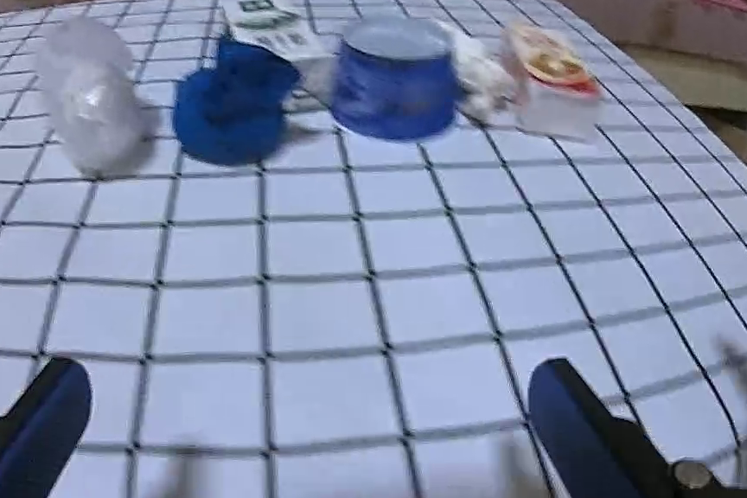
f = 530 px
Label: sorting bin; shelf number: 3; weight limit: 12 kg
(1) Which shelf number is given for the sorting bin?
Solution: Shelf 3
(2) i wonder if the blue crumpled wrapper located at <234, 107> is wider than 0.09 m
True or false?
Solution: False
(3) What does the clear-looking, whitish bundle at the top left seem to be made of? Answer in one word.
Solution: Plastic
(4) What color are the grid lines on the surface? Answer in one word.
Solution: Black
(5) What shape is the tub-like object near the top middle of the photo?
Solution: Short and cylindrical
